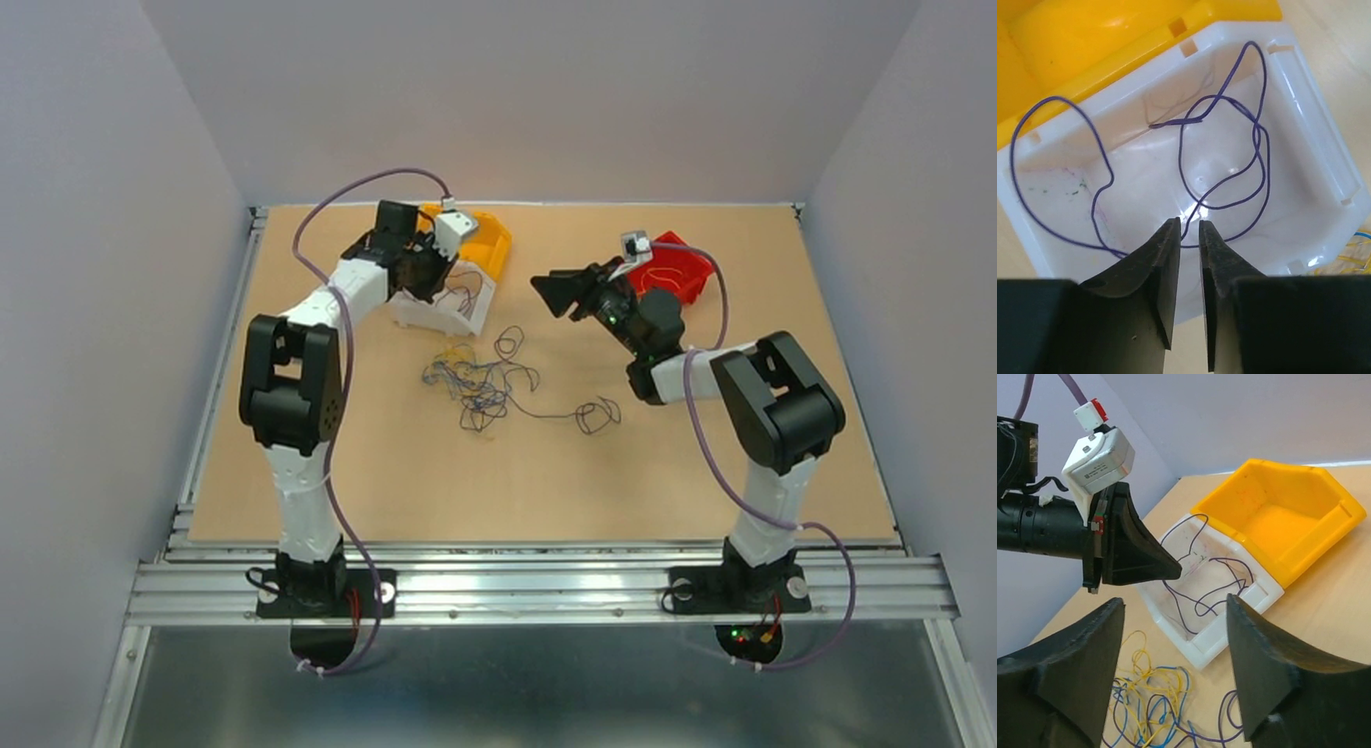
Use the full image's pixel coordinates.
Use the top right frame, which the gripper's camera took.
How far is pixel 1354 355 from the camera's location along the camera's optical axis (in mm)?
28

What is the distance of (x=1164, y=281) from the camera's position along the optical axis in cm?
7.6

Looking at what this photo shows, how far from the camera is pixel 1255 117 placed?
206mm

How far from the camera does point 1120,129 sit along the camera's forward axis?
0.185 metres

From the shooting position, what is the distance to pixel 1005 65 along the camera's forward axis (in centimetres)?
20.6

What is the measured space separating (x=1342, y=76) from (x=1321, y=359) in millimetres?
212

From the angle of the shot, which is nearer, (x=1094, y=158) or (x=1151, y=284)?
(x=1151, y=284)

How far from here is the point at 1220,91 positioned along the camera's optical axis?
0.650 ft

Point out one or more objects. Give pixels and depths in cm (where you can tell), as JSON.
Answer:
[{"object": "purple wire", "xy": [1261, 167]}, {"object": "white bin", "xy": [1323, 156], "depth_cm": 16.3}]

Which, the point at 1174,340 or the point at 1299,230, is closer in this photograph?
the point at 1174,340

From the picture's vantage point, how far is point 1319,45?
19.7cm

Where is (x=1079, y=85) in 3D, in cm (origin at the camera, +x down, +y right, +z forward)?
(-4.8, -5.0, 14.8)

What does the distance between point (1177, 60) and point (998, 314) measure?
0.130 meters

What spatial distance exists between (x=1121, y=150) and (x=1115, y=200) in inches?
1.48

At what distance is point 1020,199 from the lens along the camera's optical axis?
166 mm

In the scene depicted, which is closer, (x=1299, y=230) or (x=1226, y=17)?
(x=1226, y=17)

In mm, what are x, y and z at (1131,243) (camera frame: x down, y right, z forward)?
(43, -40, 234)
